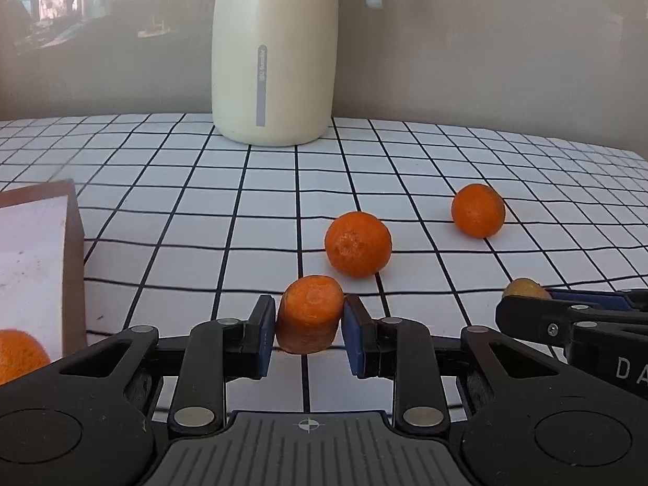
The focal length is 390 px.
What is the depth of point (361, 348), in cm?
10.1
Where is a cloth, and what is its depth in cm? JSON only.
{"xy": [257, 197], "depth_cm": 30.4}
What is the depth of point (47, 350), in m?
0.157
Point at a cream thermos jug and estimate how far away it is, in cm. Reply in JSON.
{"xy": [276, 22], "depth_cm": 32.6}
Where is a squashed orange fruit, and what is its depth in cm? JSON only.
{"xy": [311, 313], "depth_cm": 13.5}
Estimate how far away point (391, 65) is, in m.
0.480
